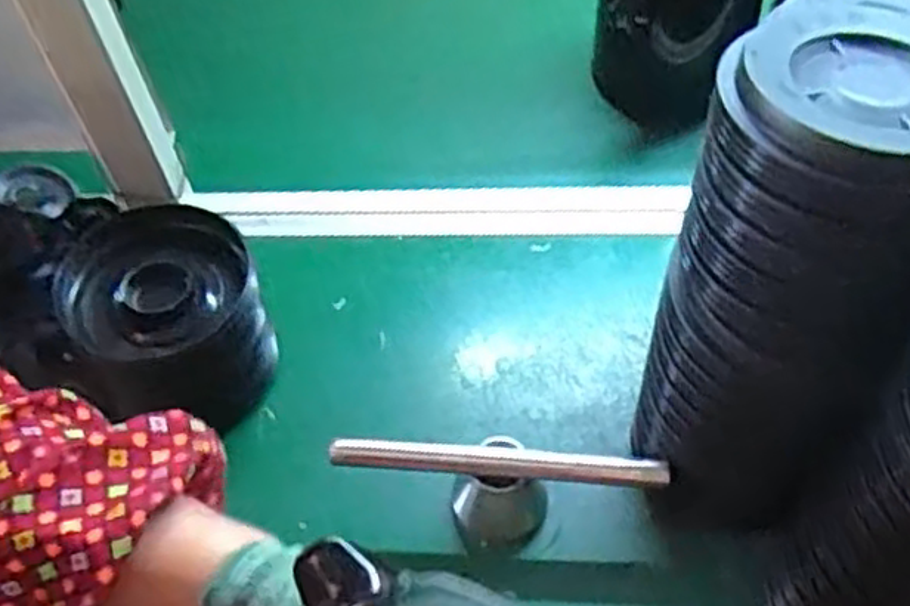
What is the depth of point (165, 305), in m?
0.589
